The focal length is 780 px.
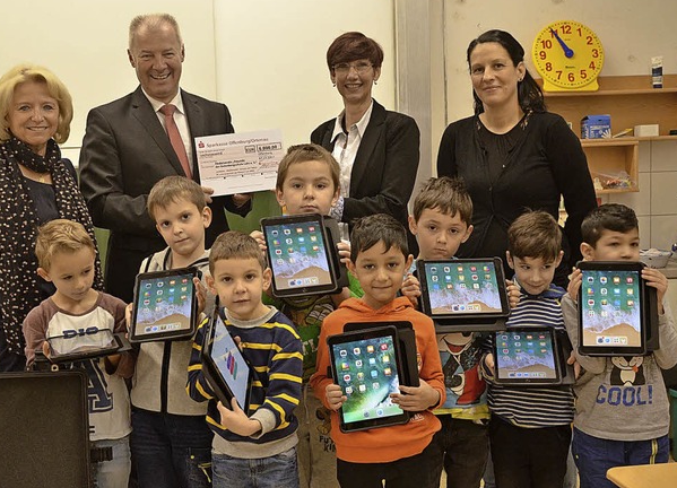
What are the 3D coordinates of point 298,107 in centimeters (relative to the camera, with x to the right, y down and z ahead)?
(-23, -79, 453)

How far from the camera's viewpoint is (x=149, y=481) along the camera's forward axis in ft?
7.68

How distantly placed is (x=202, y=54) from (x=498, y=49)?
222 cm

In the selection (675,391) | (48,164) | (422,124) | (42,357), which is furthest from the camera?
(422,124)

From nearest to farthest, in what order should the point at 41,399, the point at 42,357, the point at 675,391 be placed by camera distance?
the point at 41,399, the point at 42,357, the point at 675,391

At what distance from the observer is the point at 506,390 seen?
237 cm

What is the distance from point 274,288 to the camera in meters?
2.23

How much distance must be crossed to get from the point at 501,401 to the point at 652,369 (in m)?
0.45

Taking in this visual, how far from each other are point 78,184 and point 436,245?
4.35ft

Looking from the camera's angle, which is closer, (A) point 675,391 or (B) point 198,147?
(B) point 198,147

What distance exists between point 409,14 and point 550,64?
1076mm

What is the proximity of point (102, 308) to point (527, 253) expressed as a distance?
1.29 m

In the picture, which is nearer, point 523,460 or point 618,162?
point 523,460

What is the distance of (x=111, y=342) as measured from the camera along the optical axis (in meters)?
2.14

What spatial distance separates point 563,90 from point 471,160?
250 cm

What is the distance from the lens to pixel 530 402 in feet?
7.74

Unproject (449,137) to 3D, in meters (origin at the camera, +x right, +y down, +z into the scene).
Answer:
(0.41, -0.40, 2.91)

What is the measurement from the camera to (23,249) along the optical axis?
8.06ft

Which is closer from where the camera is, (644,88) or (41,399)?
(41,399)

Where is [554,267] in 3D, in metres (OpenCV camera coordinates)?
(0.67, 0.07, 2.42)

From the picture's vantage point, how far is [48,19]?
423 centimetres

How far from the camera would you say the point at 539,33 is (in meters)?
5.02

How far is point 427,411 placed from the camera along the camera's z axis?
2195 millimetres
